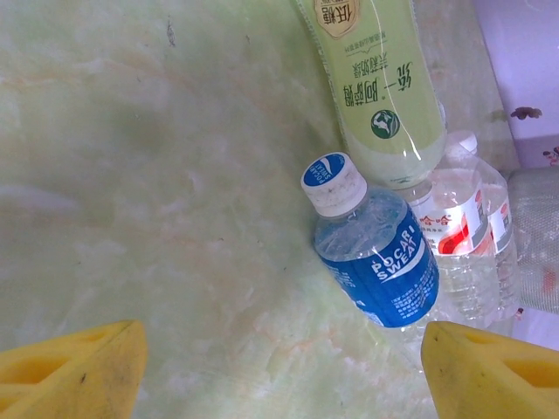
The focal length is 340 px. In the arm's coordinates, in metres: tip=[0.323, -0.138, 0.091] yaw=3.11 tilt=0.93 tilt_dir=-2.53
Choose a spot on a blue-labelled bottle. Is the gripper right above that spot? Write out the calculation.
Blue-labelled bottle: at (375, 257)
Spot straight below the gripper: (154, 276)
Gap right in the image ≈ 0.099 m
Gap up in the image ≈ 0.003 m
Image right, in the arm's axes = (cos(yaw), sin(yaw)) = (cos(3.11), sin(3.11)) = (-1.000, 0.032)
Image up, in the arm's axes = (-sin(yaw), cos(yaw)) = (-0.032, -1.000)
Move = gap right · image right + gap up · image up = 0.099 · (-1.000, 0.032) + 0.003 · (-0.032, -1.000) = (-0.099, 0.000) m
Goal = tip + move = (0.323, -0.138) + (-0.099, 0.000) = (0.224, -0.138) m
Distance to move = √((-0.099)² + 0.000²) = 0.099 m
Lined up (within 0.02 m)? 0.099 ≥ 0.02, so no
